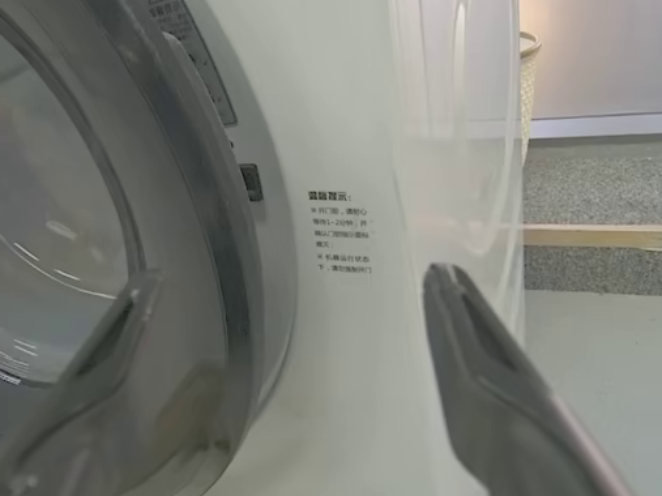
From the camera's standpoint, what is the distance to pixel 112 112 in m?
0.285

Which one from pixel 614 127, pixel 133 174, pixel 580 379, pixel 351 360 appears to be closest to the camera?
pixel 133 174

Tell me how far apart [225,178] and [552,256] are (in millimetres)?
868

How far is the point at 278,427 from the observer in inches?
16.76

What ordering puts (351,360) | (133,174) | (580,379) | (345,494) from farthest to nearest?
1. (580,379)
2. (345,494)
3. (351,360)
4. (133,174)

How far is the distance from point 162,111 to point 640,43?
107.9cm

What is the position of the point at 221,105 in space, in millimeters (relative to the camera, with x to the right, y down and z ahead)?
(-57, -73, 325)

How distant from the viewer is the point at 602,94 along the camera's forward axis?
1.181 m

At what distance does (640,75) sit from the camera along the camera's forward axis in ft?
3.759

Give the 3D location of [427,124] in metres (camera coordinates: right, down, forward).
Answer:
(0.048, -0.063, 0.329)

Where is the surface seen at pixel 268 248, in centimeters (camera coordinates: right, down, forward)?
(-3.6, 0.0, 36.2)

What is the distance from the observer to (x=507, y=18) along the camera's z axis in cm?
52.8

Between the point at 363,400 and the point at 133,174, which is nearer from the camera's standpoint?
the point at 133,174

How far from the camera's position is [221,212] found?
11.39 inches

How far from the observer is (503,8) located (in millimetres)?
501

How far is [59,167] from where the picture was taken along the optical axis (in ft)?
1.398

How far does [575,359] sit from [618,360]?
0.183 feet

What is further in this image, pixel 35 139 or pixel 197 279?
pixel 35 139

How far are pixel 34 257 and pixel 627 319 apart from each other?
0.850 m

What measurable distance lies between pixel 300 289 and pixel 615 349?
28.60 inches

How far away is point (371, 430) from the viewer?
1.303ft

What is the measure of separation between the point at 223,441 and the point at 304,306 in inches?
3.44
